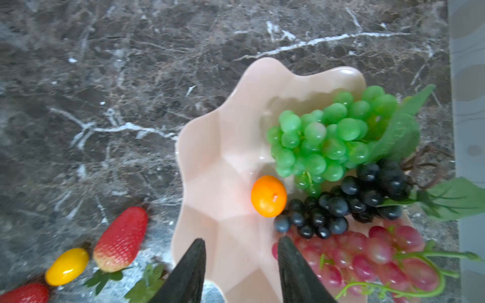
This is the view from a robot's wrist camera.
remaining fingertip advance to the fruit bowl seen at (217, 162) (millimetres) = 98
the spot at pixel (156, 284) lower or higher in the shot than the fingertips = lower
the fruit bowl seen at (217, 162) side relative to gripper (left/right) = left
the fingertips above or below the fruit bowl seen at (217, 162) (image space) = below
